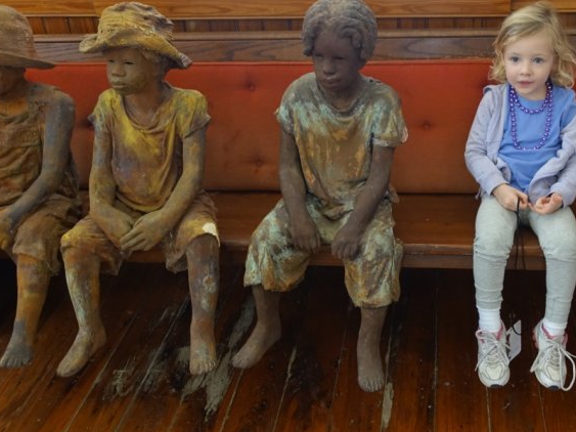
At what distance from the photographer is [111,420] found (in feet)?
7.51

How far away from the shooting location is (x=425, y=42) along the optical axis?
2436 millimetres

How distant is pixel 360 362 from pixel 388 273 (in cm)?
35

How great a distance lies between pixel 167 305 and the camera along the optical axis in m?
2.85

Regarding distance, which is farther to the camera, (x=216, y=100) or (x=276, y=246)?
(x=216, y=100)

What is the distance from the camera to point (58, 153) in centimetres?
243

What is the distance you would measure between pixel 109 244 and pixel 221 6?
1.07 meters

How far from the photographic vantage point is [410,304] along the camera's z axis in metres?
2.66

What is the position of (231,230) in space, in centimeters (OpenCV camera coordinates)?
(-19, 5, 237)

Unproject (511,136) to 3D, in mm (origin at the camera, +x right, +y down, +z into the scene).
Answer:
(757, -269, 2152)

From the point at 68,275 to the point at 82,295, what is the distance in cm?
8

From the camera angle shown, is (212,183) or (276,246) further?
(212,183)

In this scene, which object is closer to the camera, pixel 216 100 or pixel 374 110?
pixel 374 110

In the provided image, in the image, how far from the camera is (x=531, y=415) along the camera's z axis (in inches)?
81.1

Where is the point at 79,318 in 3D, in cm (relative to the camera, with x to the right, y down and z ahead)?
(-68, 34, 233)

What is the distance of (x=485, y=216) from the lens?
6.82 feet

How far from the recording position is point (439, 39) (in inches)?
95.3

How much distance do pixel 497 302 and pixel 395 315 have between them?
1.94ft

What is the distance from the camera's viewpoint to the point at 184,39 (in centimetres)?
266

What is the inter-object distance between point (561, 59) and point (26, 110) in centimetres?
184

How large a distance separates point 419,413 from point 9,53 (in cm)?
176
